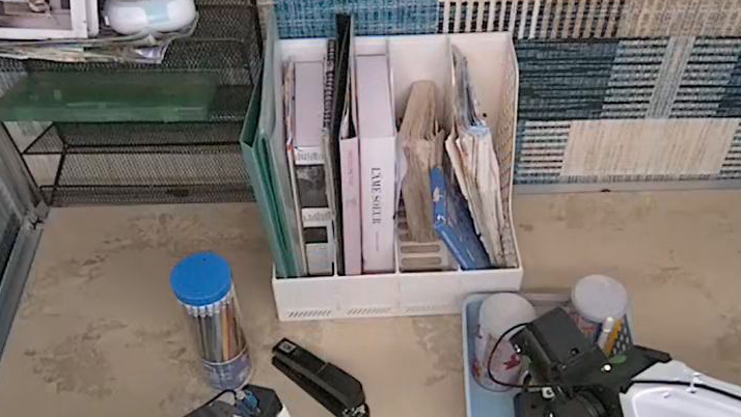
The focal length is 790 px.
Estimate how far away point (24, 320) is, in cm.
109.4
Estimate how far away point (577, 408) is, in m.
0.693
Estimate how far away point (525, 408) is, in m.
0.856
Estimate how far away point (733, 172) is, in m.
1.260
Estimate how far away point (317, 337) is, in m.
1.062
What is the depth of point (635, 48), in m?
1.088
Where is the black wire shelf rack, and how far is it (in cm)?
(143, 119), 94.2 cm
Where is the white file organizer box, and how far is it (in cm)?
(399, 162), 95.7 cm
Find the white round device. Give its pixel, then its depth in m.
(140, 7), 0.874 m
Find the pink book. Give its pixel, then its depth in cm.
(371, 217), 101.3 cm
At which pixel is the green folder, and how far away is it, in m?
(266, 134), 0.849 m
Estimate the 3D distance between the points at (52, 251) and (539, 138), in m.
0.753
